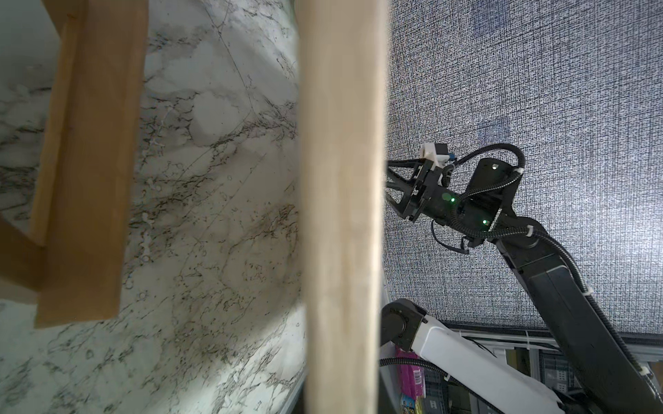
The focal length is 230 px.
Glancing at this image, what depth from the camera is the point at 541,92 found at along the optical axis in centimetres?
49.6

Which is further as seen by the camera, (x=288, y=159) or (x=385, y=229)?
(x=385, y=229)

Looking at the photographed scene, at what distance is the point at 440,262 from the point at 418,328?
35.9 cm

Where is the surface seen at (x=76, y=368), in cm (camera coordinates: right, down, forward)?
(-16.2, 9.1, 14.3)

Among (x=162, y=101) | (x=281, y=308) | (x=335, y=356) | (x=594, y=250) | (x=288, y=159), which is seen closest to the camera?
(x=335, y=356)

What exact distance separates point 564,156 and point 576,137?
0.131 feet

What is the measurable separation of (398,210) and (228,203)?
0.293m

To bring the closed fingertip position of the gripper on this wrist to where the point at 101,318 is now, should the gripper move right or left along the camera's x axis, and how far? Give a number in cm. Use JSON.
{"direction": "left", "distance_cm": 12.2}

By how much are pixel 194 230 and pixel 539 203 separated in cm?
69.6

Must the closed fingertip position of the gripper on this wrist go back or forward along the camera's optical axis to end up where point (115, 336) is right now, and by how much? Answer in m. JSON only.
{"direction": "forward", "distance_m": 0.065}

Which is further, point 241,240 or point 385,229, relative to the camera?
point 385,229

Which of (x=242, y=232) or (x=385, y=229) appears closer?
(x=242, y=232)

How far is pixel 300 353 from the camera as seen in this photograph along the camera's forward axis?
338mm

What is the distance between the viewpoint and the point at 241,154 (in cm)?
27.7

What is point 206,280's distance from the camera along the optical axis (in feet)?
0.726

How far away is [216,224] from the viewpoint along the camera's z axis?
0.779 ft

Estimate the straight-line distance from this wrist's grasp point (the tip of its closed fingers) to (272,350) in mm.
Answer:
239

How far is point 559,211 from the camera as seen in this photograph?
538 mm

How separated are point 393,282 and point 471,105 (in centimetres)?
52.2

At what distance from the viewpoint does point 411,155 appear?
631 millimetres

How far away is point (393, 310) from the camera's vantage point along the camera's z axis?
397mm

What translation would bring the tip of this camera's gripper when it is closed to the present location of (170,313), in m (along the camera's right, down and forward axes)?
(-0.140, 0.029, 0.096)

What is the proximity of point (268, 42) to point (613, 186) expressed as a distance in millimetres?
731

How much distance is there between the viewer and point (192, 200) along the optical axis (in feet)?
0.713

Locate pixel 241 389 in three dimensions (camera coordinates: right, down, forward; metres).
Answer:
(-0.103, 0.176, 0.244)

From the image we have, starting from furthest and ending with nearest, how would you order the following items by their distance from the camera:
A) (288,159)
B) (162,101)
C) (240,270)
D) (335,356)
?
(288,159), (240,270), (162,101), (335,356)

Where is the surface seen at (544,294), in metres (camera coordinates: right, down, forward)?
(0.278, 0.106, 0.313)
